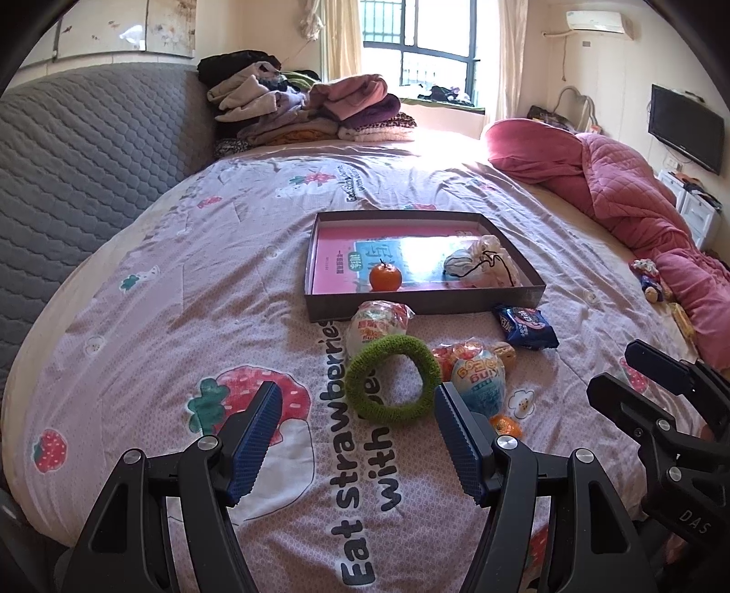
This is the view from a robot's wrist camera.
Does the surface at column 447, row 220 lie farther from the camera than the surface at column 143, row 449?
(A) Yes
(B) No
A
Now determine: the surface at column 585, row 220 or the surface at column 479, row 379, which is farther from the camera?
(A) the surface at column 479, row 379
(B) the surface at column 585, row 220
B
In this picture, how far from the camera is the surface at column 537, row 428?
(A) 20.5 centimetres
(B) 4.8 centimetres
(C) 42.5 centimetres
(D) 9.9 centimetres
A
